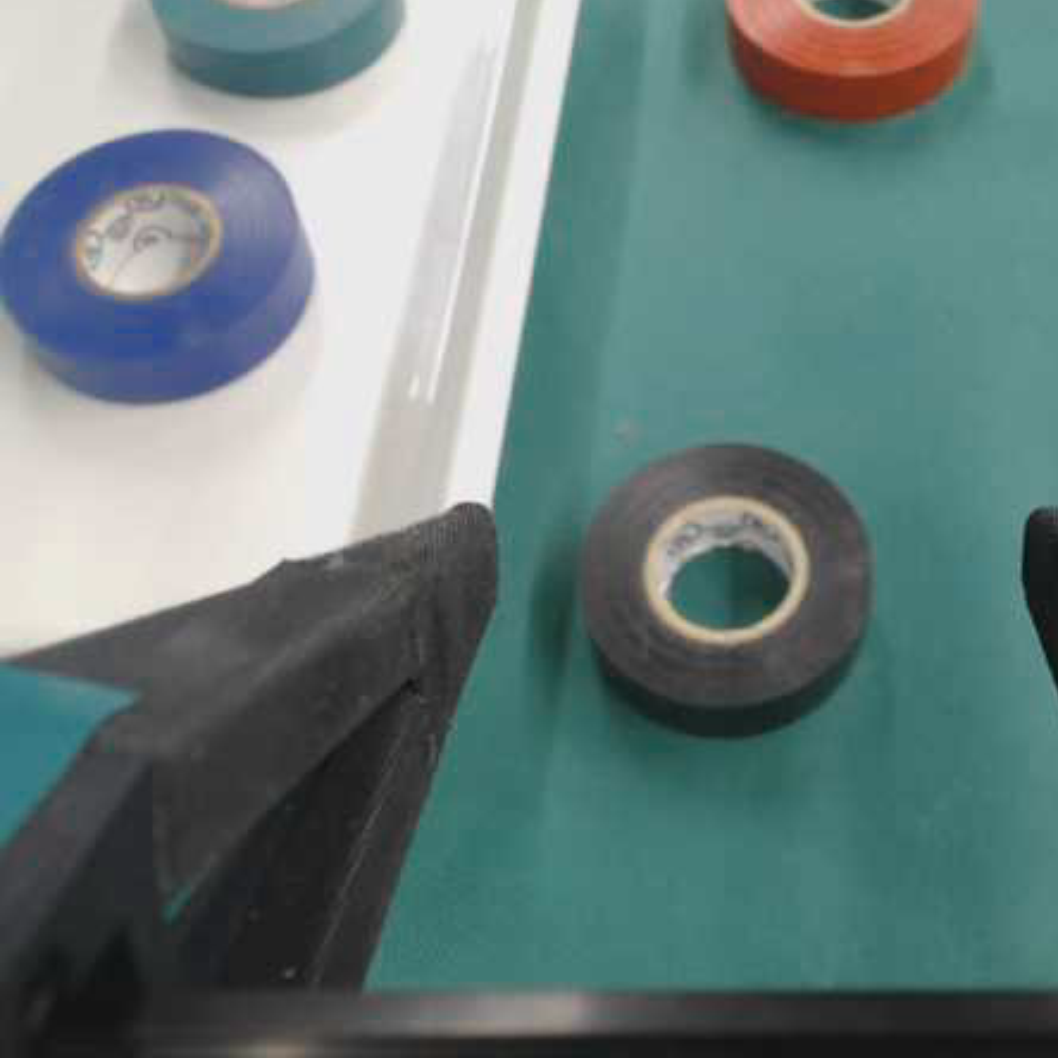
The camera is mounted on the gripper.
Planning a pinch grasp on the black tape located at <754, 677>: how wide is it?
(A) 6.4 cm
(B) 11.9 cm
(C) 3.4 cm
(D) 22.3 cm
A
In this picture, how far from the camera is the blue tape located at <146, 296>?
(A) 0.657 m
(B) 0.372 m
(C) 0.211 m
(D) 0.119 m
B
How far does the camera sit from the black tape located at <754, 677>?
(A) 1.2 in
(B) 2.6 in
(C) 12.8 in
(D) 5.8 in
C
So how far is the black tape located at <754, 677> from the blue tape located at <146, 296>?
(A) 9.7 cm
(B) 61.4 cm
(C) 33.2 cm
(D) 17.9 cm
D
